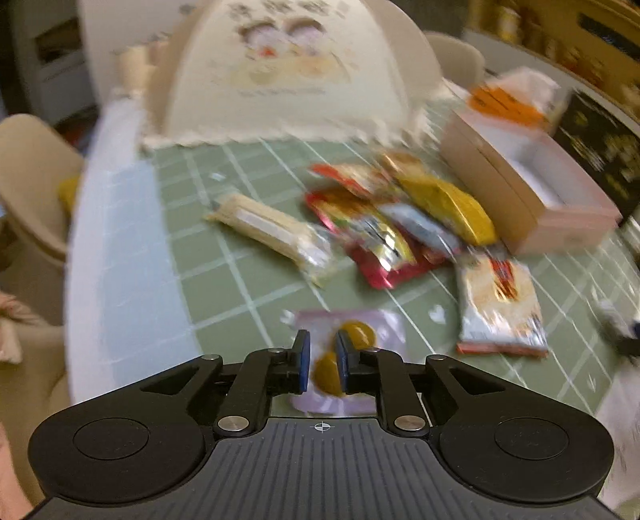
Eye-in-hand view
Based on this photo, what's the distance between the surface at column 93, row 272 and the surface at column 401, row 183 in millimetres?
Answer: 302
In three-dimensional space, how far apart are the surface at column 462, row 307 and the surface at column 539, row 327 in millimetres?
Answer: 73
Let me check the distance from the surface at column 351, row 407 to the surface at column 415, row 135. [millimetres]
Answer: 363
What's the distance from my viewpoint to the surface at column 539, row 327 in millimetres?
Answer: 192
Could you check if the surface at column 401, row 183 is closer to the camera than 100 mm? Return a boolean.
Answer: false
